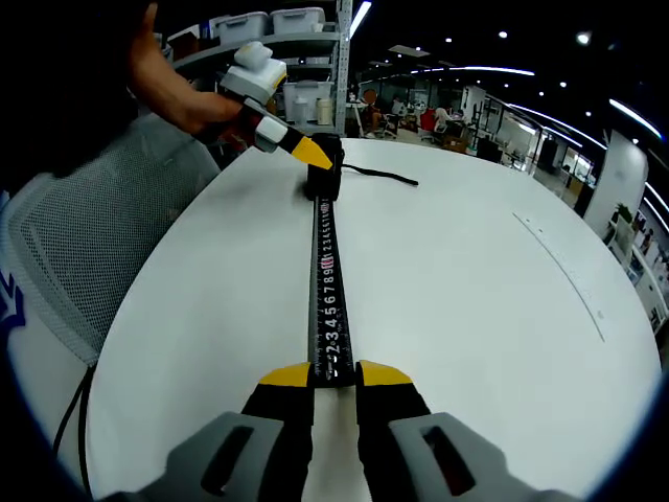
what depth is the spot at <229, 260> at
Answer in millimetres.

About 197 mm.

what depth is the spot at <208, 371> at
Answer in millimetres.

About 117 mm.

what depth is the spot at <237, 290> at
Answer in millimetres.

About 172 mm.

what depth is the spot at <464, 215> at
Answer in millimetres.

About 287 mm.

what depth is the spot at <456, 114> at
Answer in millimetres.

About 3975 mm.

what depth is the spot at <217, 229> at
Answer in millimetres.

About 235 mm.

